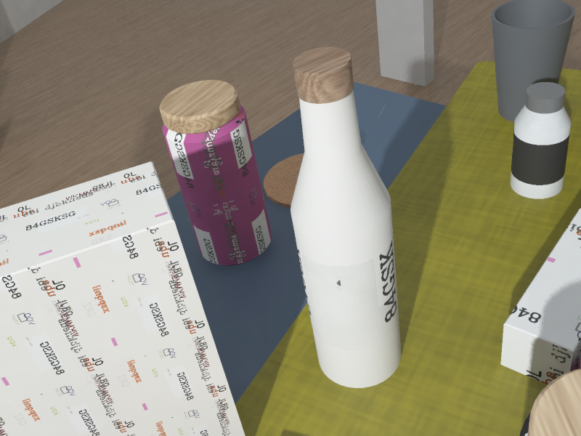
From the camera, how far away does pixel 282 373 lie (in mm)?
473

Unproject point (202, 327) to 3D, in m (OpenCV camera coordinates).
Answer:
(-0.047, 0.059, 0.354)

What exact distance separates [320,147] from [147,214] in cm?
9.9

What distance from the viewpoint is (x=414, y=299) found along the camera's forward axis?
1.678 ft

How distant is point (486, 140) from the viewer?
66.6cm

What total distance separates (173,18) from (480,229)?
9.503 ft

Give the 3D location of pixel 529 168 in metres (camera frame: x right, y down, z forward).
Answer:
(0.206, -0.043, 0.568)

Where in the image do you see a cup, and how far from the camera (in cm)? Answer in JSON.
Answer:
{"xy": [528, 48], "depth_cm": 62.1}

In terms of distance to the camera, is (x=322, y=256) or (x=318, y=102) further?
(x=322, y=256)

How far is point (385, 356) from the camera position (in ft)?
1.45

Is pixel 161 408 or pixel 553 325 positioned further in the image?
pixel 553 325

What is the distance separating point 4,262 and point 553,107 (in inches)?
16.95

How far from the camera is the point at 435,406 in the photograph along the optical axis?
434 millimetres

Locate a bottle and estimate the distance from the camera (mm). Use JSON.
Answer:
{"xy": [540, 142], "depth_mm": 548}

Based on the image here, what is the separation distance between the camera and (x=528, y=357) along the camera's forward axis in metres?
0.43

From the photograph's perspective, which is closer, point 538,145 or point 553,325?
point 553,325

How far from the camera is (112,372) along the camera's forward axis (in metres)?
0.35

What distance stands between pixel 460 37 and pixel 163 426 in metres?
2.44

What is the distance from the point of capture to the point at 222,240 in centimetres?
54.9
